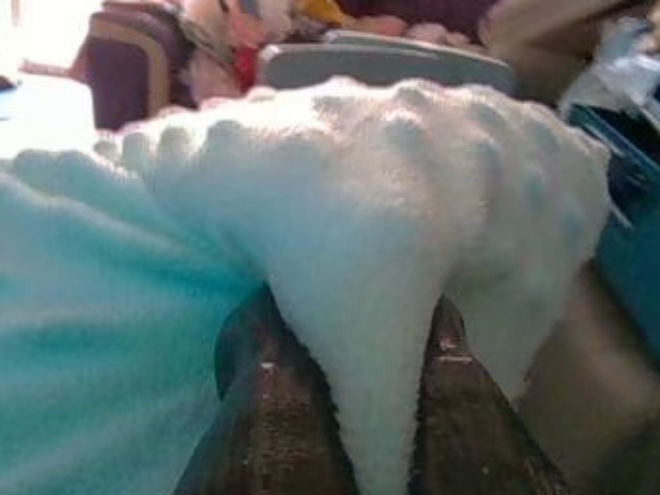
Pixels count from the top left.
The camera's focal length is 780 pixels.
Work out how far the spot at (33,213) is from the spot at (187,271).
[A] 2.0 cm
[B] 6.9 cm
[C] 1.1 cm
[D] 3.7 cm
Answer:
[D] 3.7 cm
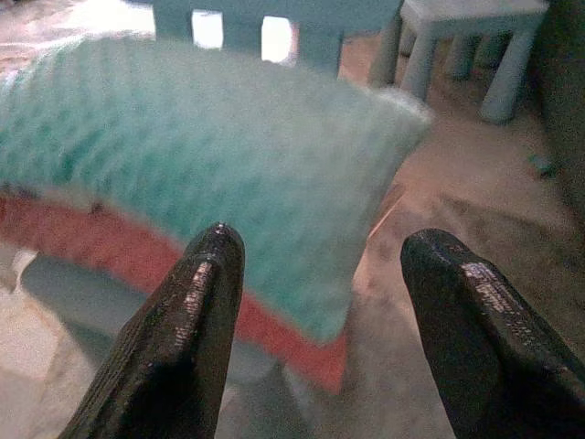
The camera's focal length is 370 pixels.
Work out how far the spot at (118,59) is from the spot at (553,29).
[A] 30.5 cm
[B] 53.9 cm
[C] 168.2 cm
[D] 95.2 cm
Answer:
[D] 95.2 cm
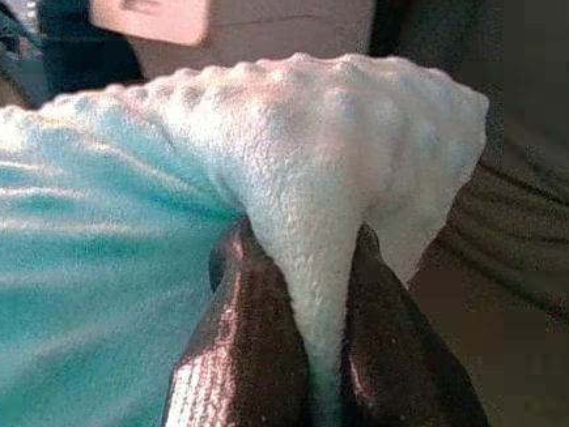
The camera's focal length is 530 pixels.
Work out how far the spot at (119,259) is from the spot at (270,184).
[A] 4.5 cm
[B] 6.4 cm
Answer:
[A] 4.5 cm
